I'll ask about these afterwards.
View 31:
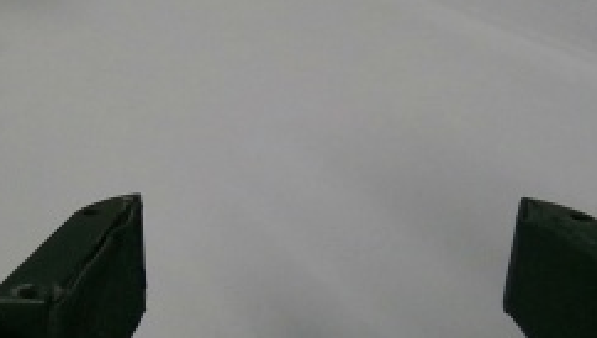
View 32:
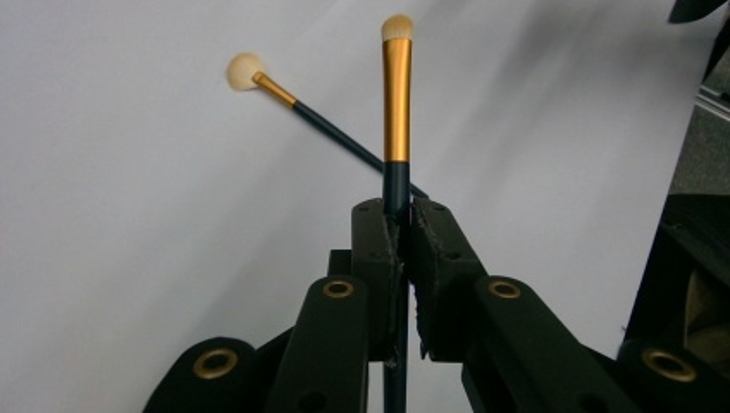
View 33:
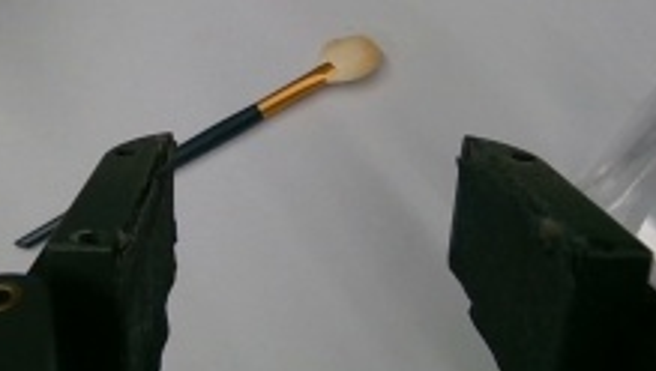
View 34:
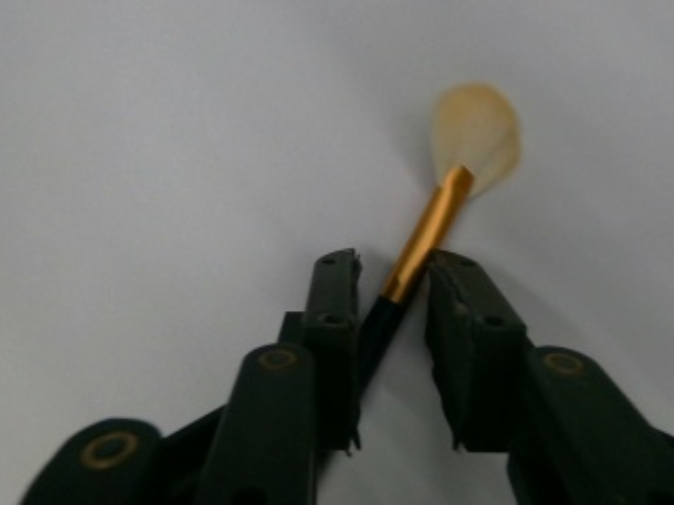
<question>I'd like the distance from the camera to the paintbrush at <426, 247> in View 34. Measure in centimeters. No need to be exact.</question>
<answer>approximately 11 centimetres</answer>
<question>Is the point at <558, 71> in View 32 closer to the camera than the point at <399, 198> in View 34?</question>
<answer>no</answer>
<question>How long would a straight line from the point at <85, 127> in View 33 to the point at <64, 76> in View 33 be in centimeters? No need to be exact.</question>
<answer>approximately 3 centimetres</answer>
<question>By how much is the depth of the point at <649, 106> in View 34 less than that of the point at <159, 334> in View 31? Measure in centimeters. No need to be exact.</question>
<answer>5 centimetres</answer>
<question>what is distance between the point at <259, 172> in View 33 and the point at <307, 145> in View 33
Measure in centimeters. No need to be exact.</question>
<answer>approximately 2 centimetres</answer>
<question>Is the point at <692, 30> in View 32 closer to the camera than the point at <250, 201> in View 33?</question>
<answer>no</answer>
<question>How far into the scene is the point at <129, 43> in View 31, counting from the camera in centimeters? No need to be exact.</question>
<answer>approximately 27 centimetres</answer>
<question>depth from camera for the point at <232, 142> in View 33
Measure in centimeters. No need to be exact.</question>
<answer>approximately 26 centimetres</answer>
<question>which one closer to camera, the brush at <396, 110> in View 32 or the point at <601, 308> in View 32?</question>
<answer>the brush at <396, 110> in View 32</answer>
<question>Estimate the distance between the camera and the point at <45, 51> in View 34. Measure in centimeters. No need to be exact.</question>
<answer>approximately 12 centimetres</answer>
